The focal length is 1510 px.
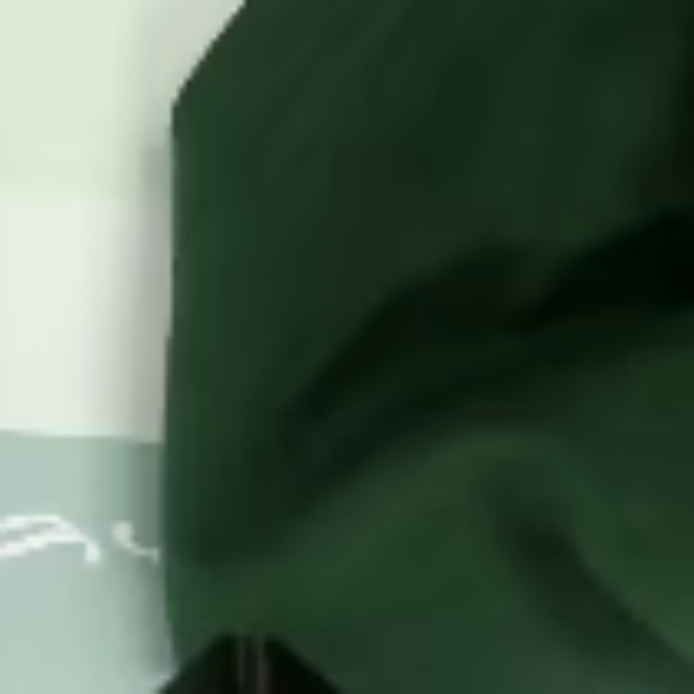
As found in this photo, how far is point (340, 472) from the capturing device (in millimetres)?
242

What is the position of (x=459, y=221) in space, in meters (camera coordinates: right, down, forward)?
(0.017, -0.019, 0.229)

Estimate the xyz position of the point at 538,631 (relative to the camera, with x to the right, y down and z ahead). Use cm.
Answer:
(3.2, 4.8, 25.5)

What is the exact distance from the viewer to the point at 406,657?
10.18 inches

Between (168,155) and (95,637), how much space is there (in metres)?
0.089

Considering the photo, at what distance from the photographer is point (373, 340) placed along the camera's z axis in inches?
9.32

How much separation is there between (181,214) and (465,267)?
4.4 cm

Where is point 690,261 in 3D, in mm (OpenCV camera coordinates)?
(51, -13, 231)

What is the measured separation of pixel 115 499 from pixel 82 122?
0.214 feet

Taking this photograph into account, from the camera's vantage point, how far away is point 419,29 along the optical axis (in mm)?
222

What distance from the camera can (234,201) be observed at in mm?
230

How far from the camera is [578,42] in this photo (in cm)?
22.1

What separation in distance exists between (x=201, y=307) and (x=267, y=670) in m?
0.073

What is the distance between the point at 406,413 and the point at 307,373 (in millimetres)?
17

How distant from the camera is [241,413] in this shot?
0.242 m

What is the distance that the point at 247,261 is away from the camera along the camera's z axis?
0.233m

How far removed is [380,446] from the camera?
24.0 cm

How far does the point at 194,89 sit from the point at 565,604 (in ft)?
0.340
